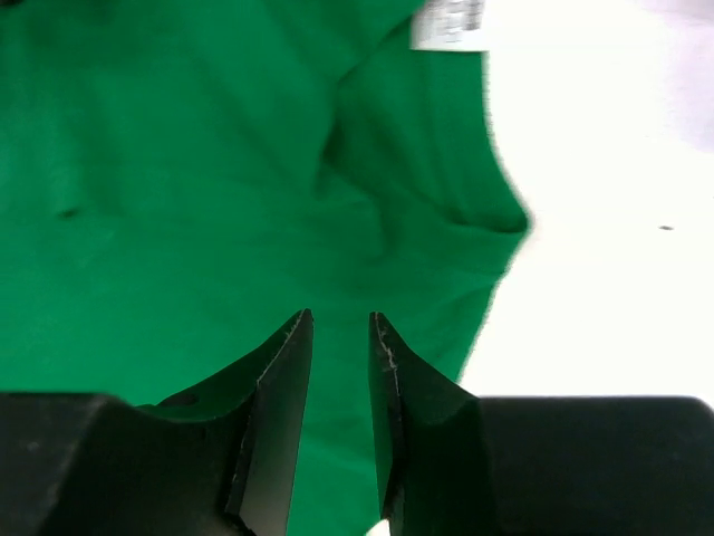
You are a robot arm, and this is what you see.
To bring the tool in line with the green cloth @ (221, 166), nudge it left.
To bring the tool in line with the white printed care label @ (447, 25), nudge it right.
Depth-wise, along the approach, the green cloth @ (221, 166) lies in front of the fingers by 9 cm.
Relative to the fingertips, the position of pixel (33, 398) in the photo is lower.
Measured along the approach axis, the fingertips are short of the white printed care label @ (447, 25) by 10 cm.
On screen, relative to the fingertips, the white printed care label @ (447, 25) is higher.
